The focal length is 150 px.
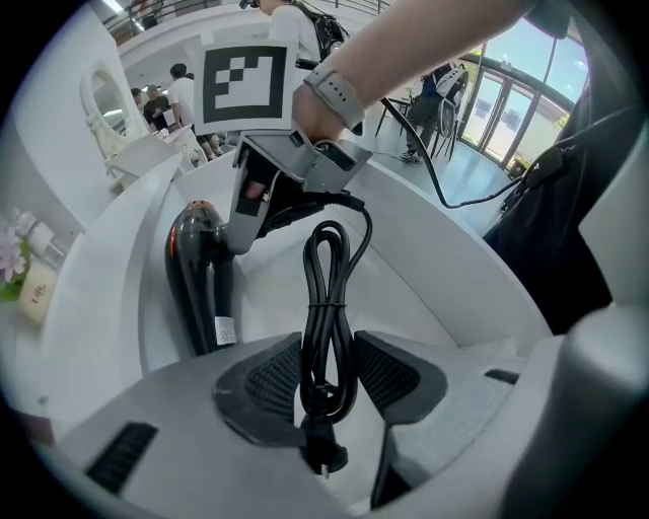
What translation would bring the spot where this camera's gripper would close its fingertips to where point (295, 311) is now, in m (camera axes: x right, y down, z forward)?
(-0.047, 0.014, 0.075)

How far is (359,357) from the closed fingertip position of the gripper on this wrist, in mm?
28

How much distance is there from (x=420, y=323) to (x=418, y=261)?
3.28 inches

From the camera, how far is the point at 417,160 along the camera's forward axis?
1.659 meters

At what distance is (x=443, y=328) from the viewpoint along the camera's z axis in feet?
0.537

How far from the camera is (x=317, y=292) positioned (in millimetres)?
105

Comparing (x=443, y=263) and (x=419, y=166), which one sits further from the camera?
(x=419, y=166)

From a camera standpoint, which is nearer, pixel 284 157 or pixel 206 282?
pixel 284 157

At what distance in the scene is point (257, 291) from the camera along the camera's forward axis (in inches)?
7.87

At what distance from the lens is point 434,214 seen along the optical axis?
0.121 meters

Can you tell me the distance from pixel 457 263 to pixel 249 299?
9.70 inches

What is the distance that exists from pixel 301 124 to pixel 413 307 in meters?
0.235

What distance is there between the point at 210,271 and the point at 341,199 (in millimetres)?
165

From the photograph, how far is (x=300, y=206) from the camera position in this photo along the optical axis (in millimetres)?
166

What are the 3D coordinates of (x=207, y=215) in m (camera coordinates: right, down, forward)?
(-0.152, -0.055, 0.163)

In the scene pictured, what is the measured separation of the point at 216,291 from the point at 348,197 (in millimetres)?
178

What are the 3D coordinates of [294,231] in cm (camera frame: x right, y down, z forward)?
(-5.3, -4.4, 25.2)

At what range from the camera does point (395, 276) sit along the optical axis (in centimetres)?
20.6

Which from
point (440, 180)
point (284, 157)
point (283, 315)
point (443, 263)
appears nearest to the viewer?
point (284, 157)

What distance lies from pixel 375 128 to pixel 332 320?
329.5 cm

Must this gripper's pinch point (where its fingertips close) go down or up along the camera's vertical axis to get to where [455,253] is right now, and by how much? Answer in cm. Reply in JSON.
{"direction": "up", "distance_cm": 5.7}

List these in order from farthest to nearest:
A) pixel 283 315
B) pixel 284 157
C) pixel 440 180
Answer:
pixel 440 180 > pixel 283 315 > pixel 284 157

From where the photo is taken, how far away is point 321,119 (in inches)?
3.99

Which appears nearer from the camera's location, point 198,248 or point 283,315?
point 198,248

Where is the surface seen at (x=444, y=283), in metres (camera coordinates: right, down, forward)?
(0.128, 0.028, 0.141)

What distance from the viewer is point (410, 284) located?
193 mm

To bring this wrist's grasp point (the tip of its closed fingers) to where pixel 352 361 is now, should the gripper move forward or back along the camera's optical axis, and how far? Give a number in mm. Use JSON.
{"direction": "back", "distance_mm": 21}
